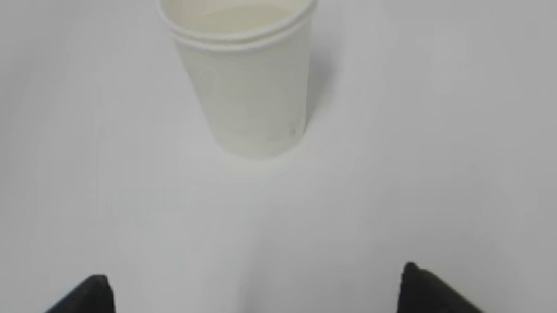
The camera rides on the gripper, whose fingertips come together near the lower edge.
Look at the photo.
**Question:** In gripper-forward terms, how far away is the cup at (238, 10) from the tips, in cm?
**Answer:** 19.0cm

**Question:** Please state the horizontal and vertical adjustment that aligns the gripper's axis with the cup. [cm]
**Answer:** 0.5cm left, then 4.4cm up

